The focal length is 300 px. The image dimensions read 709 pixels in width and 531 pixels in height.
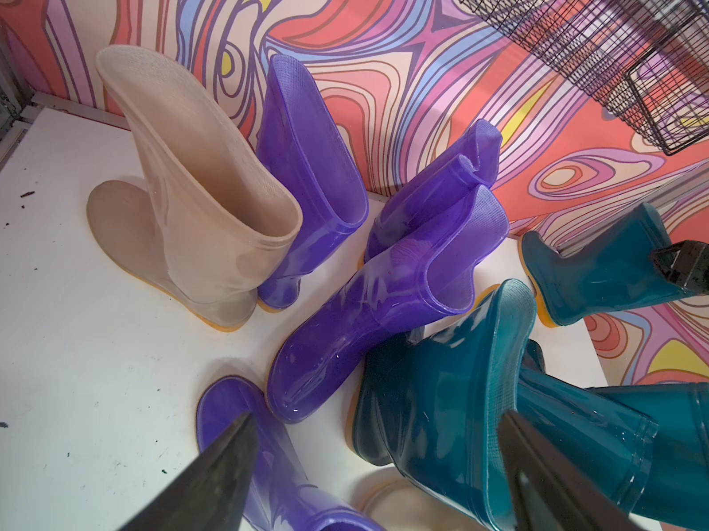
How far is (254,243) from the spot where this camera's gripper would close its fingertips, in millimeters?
138

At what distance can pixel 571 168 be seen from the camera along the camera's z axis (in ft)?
1.998

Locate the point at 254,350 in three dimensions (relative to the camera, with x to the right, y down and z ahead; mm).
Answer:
(-132, 107, 414)

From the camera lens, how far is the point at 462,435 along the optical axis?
0.208 m

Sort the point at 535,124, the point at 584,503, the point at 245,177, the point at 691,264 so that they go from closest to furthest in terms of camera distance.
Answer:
the point at 584,503
the point at 245,177
the point at 691,264
the point at 535,124

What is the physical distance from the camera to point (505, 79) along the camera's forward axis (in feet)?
1.493

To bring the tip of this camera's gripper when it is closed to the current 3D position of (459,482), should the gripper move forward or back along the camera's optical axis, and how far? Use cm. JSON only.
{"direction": "forward", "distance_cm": 10.1}

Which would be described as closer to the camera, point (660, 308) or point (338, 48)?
point (338, 48)

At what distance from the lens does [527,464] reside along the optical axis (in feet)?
0.250

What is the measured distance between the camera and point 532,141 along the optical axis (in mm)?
553

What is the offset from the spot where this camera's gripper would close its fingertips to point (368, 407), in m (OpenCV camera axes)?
(0.011, 0.119, 0.282)

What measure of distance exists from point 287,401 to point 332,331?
95 mm

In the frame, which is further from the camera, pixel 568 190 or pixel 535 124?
pixel 568 190

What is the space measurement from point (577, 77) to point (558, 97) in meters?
0.037

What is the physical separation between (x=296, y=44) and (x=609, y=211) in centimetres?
82.9

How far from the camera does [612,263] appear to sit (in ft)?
1.778

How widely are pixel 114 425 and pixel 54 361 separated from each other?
0.292ft

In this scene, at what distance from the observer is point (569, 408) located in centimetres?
37.7

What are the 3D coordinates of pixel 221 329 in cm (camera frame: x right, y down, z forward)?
(-16.9, 7.8, 40.3)

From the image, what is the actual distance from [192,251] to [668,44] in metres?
0.667

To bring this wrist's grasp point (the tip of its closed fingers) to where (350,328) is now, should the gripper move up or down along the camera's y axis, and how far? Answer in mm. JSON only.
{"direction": "down", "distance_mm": 27}

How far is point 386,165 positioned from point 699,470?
1.935 ft

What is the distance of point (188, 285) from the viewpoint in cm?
30.2

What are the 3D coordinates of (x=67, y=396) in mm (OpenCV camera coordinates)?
(-292, 126, 332)

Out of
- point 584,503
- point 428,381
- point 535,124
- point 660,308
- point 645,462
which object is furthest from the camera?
point 660,308

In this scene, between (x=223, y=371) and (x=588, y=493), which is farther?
(x=223, y=371)

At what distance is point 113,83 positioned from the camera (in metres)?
0.195
